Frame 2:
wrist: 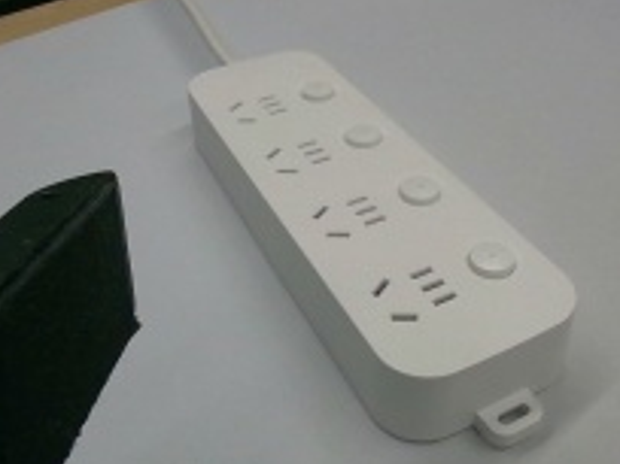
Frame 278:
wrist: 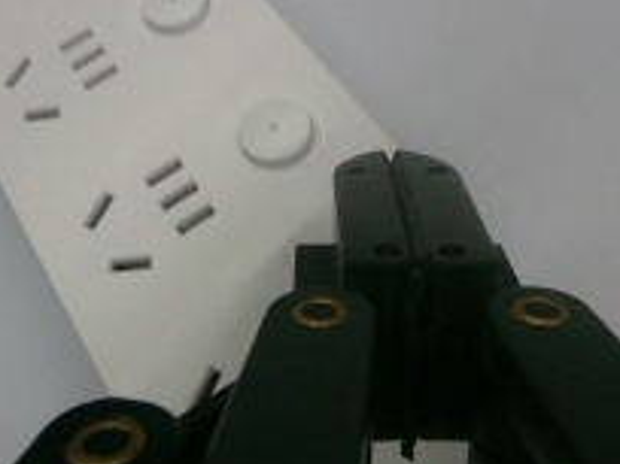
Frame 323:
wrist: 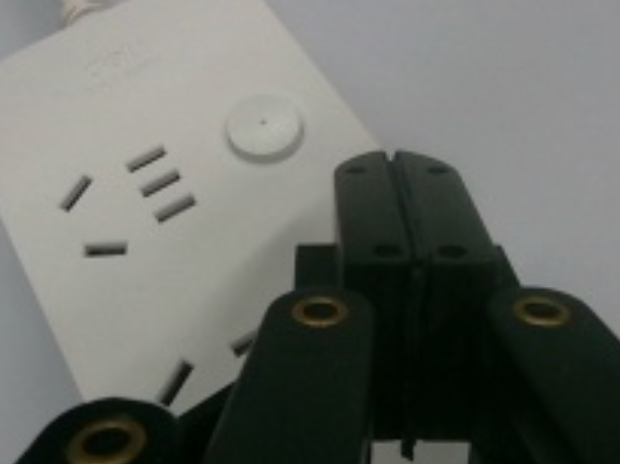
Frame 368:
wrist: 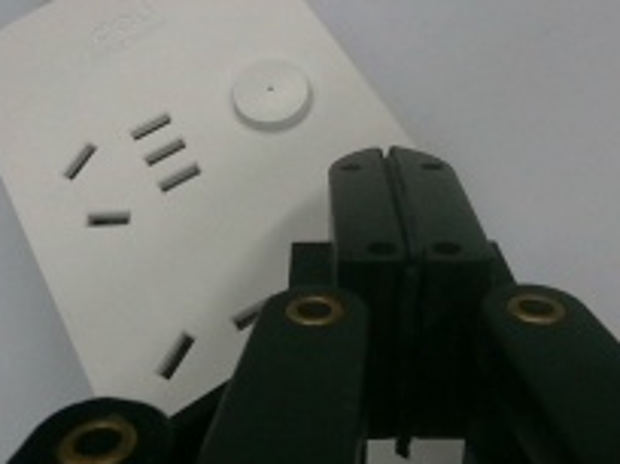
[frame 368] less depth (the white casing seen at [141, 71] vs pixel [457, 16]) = the white casing seen at [141, 71]
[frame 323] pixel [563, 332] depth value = 7.0 cm
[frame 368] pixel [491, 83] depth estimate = 15.6 cm
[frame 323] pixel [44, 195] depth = 12.4 cm
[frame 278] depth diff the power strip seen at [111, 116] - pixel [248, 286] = 2.0 cm
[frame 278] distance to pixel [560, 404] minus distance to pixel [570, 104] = -9.5 cm
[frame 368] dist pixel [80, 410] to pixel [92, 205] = 5.9 cm
